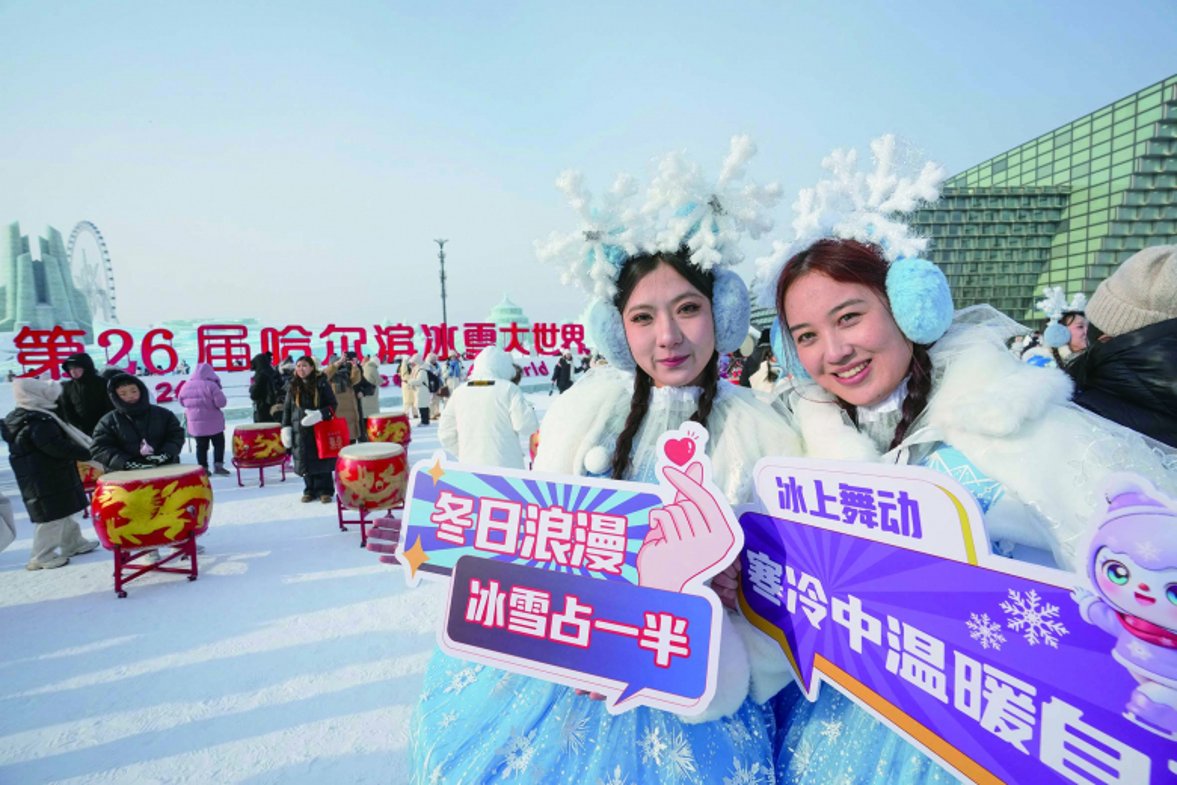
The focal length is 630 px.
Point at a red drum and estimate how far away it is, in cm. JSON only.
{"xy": [151, 506], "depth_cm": 321.6}
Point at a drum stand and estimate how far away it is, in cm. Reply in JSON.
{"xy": [144, 568], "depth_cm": 334.9}
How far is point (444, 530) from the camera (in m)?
1.381
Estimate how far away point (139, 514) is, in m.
3.192
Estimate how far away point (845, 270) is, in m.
1.414
